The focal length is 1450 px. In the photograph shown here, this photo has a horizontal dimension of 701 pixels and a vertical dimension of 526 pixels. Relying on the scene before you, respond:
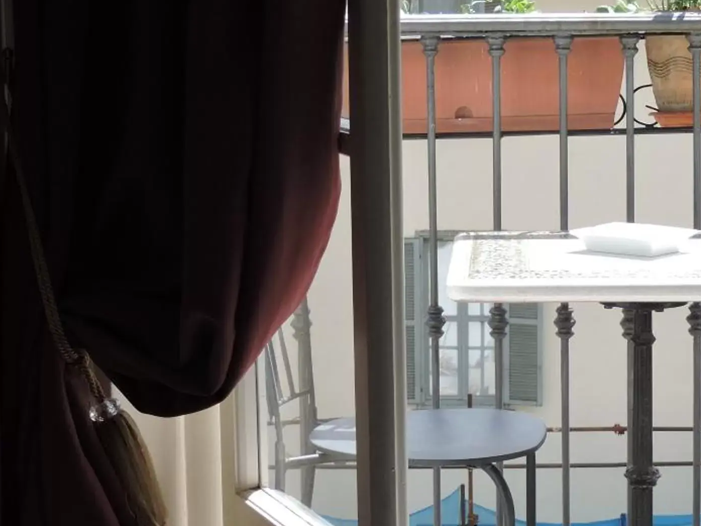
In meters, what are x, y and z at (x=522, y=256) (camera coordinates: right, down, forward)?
(0.34, -0.01, 2.82)

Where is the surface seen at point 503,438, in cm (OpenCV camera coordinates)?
(28, 32, 266)

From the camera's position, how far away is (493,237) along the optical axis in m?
3.09

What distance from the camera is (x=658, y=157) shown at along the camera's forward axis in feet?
30.7

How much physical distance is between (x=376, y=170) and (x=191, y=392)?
0.38 metres

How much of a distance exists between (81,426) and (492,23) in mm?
1495

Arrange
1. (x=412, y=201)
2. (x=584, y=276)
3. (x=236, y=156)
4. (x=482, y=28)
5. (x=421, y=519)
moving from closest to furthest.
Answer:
(x=236, y=156) → (x=584, y=276) → (x=482, y=28) → (x=421, y=519) → (x=412, y=201)

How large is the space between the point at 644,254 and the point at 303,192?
1052mm

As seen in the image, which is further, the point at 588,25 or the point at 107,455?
the point at 588,25

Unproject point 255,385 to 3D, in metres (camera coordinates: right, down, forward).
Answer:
(-0.15, 0.19, 2.26)

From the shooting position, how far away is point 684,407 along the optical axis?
8850mm

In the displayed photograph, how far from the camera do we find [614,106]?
15.0ft

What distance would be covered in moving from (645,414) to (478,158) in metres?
6.22

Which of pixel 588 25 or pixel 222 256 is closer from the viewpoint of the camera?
pixel 222 256

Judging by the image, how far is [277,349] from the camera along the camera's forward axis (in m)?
2.23

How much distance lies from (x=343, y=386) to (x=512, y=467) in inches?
90.6

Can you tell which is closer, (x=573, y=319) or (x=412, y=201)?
(x=573, y=319)

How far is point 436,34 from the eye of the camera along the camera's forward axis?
10.3 ft

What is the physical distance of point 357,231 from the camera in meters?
1.94

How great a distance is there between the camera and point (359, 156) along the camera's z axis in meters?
1.92

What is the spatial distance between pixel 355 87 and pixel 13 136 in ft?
1.49

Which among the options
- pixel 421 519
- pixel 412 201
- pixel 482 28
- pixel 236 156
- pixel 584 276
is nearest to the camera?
pixel 236 156

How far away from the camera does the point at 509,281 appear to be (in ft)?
8.30
